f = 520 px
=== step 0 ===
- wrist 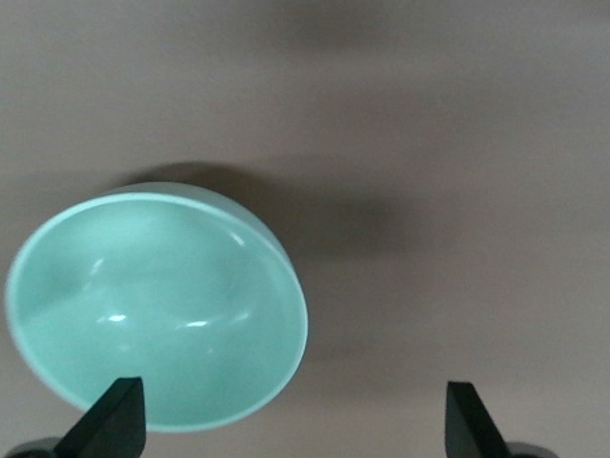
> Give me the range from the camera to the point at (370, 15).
About 23.4cm
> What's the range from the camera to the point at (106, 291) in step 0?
About 28.3cm
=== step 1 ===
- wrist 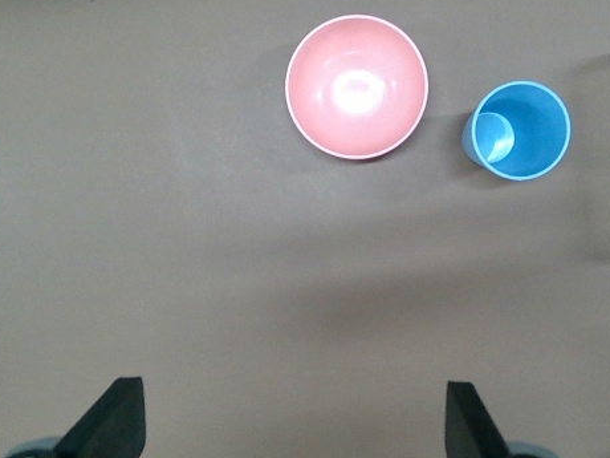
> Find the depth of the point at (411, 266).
About 55.1cm
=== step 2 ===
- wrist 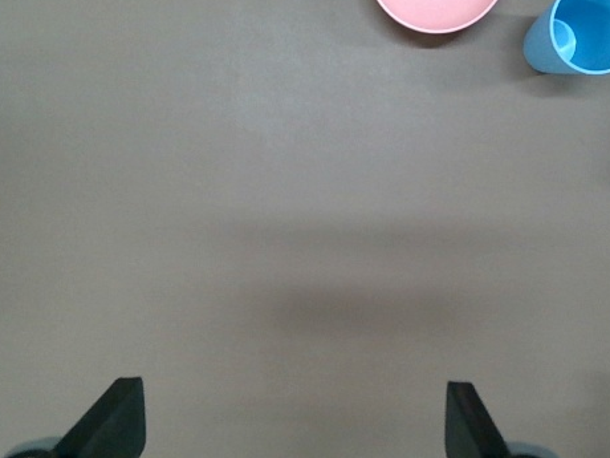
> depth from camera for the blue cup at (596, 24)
About 47.0cm
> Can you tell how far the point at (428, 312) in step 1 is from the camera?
About 55.4cm
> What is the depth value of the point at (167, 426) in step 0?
About 27.7cm
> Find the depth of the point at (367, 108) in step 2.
About 54.0cm
